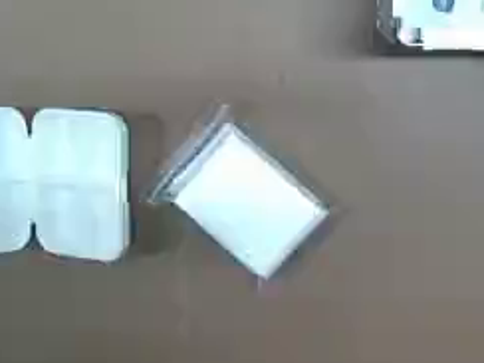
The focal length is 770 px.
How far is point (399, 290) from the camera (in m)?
0.599
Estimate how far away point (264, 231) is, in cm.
56.4
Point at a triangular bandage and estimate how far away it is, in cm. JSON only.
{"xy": [248, 203], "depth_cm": 56.0}
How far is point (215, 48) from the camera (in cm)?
56.0
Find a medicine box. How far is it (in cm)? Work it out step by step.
Location: (82, 187)
Opposite edges: (9, 253), (14, 111)
Apparent size = √((14 - 9)² + (253 - 111)²) = 142 px
True size ≈ 10.9 cm
Depth = focal length × true size / apparent size = 770 × 10.9 / 142 = 59.1 cm
